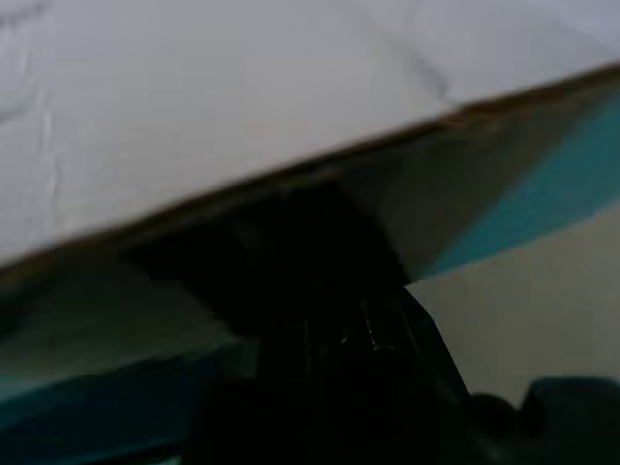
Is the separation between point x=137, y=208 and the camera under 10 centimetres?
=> yep
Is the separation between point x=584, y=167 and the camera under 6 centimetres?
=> nope
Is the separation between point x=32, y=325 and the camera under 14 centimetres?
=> yep
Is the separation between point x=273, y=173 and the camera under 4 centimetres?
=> nope
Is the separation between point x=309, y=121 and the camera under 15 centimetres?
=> yep
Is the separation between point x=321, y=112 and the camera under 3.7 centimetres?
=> nope
